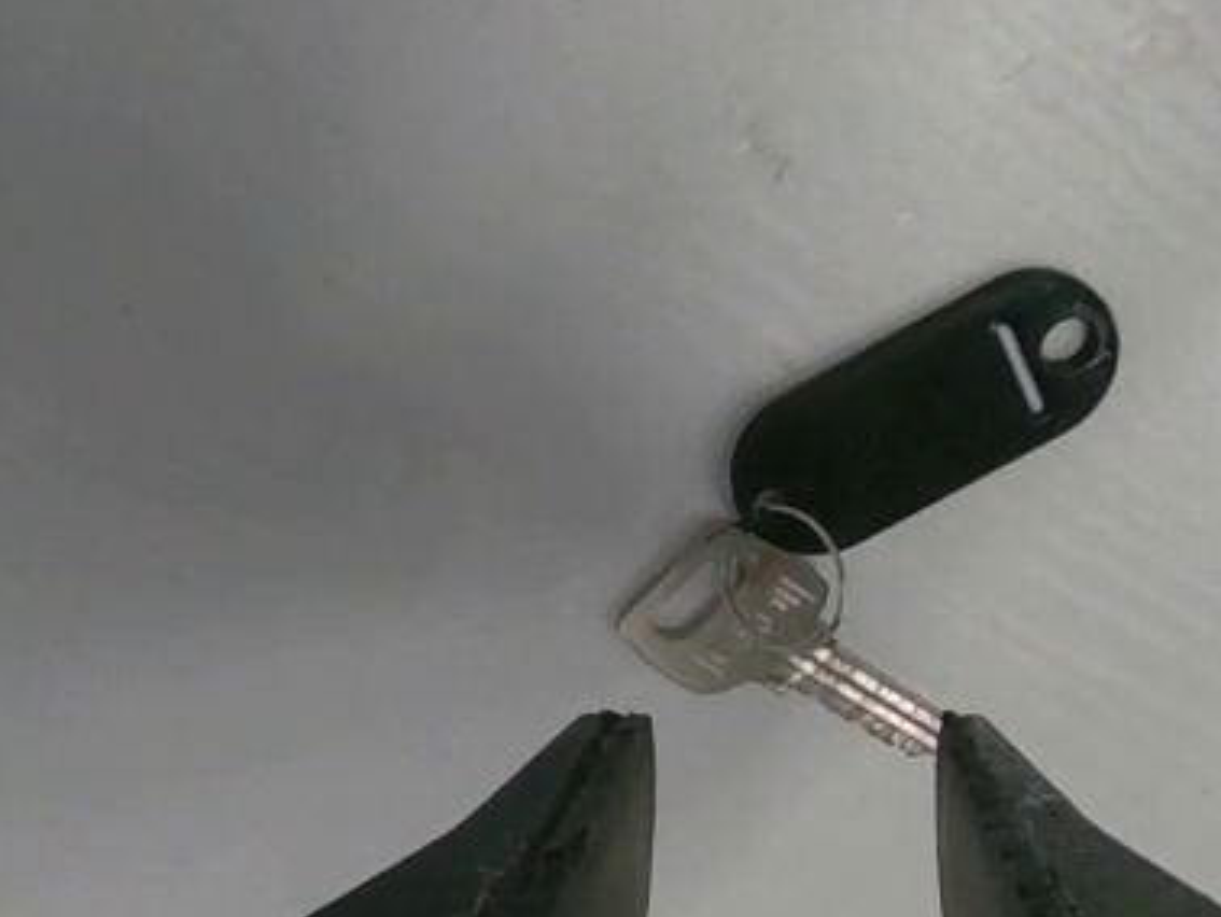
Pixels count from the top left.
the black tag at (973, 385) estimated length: 0.048 m.
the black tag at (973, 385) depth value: 0.162 m.
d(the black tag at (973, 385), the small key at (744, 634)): 0.044 m.
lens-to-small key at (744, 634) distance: 0.180 m.
